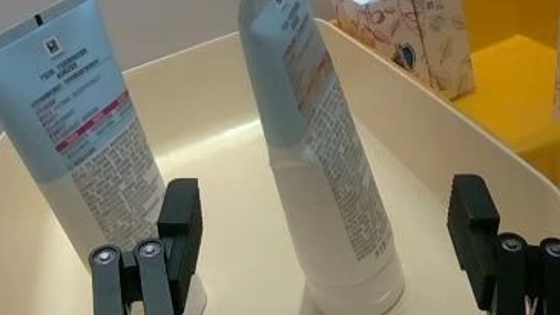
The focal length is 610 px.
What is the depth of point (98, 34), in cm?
29.0
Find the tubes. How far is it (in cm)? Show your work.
Position in the image: (79, 120)
Edge pixels: (23, 161), (134, 104)
Apparent size = √((134 − 23)² + (161 − 104)²) = 125 px
True size ≈ 6.0 cm
Depth = focal length × true size / apparent size = 610 × 6.0 / 125 = 29.3 cm
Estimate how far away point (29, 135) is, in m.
0.252
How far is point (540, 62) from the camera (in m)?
0.471
